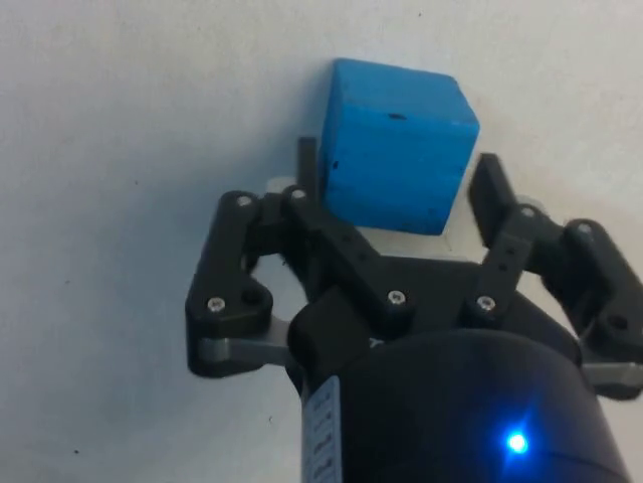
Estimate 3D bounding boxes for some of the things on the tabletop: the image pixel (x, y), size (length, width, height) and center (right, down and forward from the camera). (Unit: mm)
blue cube: [397, 146]; [51, 49, 52]; [27, -40, 248] mm

